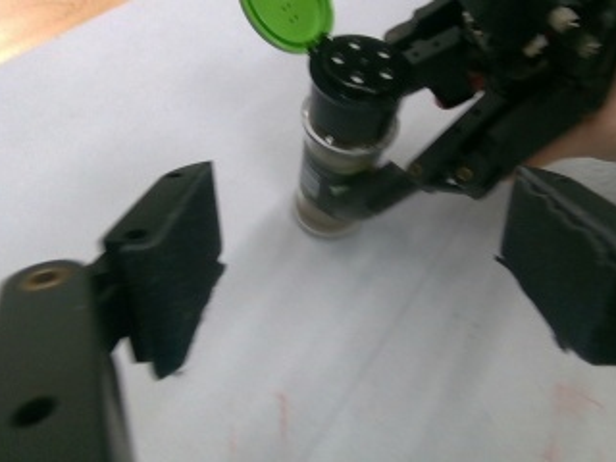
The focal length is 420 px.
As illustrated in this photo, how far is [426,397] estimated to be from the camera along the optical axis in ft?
0.650

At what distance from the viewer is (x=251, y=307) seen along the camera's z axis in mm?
215

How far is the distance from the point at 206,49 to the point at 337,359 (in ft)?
0.780

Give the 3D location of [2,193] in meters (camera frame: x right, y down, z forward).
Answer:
(-0.165, -0.020, 0.237)

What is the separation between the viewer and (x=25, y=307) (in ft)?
0.226

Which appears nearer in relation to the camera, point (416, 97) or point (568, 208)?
point (568, 208)

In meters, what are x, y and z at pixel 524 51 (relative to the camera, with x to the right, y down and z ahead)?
(0.080, -0.067, 0.148)

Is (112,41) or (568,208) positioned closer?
(568,208)

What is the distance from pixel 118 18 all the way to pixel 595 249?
0.347 metres

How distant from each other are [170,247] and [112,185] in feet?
0.615

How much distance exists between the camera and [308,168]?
196 mm

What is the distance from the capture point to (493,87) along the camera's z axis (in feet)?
0.529

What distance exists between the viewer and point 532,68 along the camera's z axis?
0.149 metres

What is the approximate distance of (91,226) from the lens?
0.758 ft

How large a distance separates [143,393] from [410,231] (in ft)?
0.530

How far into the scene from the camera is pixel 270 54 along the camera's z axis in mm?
311

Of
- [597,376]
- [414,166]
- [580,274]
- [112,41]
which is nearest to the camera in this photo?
[580,274]

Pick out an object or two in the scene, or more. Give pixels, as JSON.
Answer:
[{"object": "small glass spice jar", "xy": [343, 145]}]
